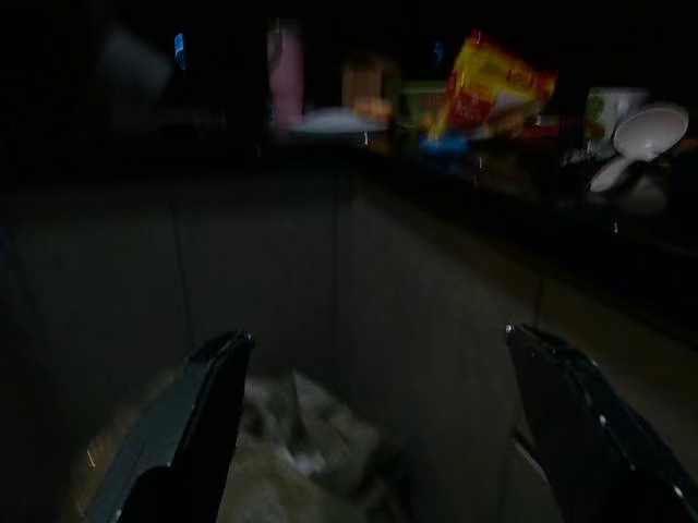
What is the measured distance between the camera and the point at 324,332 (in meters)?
0.951

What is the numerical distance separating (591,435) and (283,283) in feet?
2.716

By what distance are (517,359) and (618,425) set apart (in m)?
0.038

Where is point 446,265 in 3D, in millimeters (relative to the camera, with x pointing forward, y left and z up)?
(547, -115, -12)

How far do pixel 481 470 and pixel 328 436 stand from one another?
345 millimetres

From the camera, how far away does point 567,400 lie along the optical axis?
83mm

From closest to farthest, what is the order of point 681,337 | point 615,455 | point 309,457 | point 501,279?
point 615,455
point 681,337
point 501,279
point 309,457

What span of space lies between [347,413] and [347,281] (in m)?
0.260

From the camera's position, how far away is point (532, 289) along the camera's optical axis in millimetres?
405

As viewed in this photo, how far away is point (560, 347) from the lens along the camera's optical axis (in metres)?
0.093

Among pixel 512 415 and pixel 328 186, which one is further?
pixel 328 186

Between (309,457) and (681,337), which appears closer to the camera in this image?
(681,337)

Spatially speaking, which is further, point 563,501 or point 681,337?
point 681,337

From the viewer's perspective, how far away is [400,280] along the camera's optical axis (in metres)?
0.695

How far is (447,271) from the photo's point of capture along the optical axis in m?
0.548

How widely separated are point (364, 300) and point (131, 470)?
792 mm

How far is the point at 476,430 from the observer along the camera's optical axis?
1.688 feet

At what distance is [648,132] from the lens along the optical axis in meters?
0.572

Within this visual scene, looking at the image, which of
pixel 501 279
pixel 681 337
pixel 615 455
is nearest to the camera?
pixel 615 455

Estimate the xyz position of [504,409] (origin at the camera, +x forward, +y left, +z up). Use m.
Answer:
(0.461, -0.158, -0.161)

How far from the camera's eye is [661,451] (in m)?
0.067

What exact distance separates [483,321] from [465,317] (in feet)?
0.122

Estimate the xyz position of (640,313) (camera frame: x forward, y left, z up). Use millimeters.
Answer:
(282, -184, -37)
